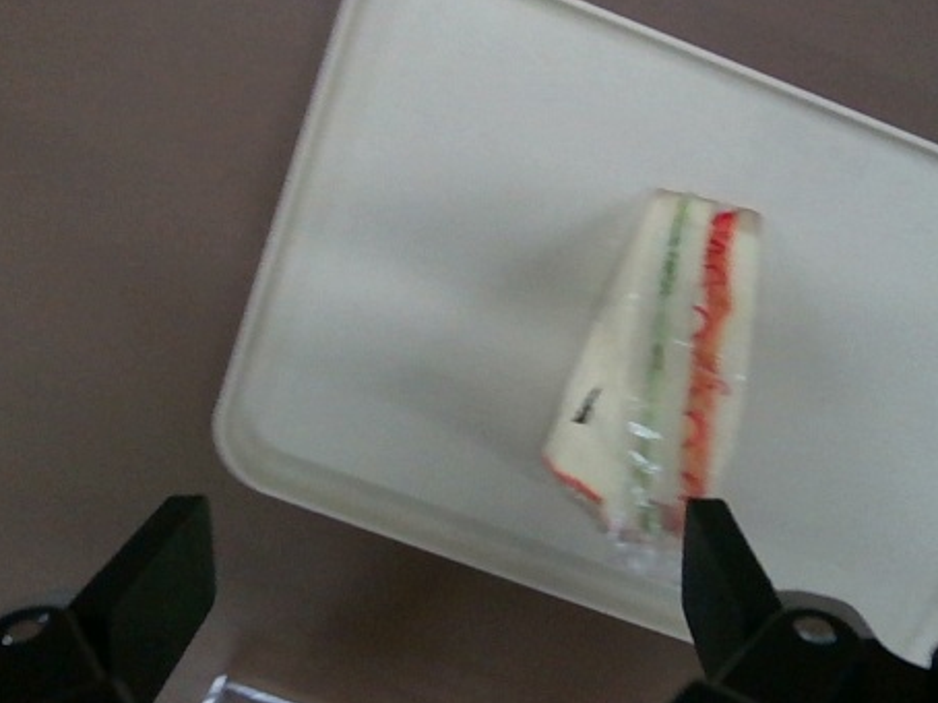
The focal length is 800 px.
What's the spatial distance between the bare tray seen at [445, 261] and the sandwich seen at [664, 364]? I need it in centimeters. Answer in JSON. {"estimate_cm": 11.0}
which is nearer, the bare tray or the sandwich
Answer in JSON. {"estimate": "sandwich"}
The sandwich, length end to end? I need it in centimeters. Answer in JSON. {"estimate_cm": 14.5}
